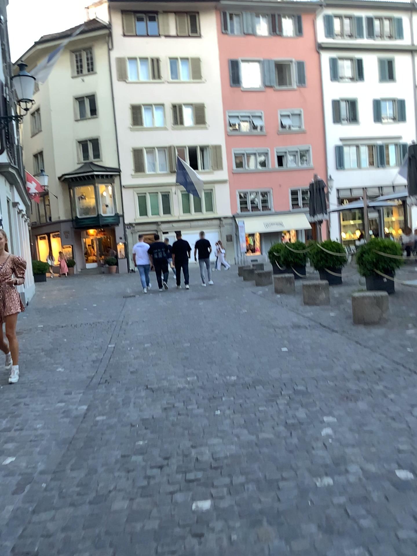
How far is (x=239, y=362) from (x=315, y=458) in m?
2.17

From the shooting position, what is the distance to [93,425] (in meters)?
3.49

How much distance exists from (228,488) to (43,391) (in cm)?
268

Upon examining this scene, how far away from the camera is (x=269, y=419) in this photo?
10.7 feet

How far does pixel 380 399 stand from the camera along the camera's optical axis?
3.48 m

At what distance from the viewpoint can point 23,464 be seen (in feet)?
9.66

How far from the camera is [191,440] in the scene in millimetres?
3020

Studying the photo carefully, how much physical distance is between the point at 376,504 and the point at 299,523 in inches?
15.3

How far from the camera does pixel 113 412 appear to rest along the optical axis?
12.2ft

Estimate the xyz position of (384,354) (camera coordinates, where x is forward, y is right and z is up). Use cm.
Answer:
(473, 181, -84)

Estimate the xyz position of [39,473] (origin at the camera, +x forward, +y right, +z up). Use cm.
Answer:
(281, -102, -122)

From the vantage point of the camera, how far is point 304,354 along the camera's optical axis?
496cm

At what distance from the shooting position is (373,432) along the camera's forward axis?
9.61 feet

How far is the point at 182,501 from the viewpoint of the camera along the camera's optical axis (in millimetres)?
2330

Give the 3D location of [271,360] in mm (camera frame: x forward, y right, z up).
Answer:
(4789, 661, -917)
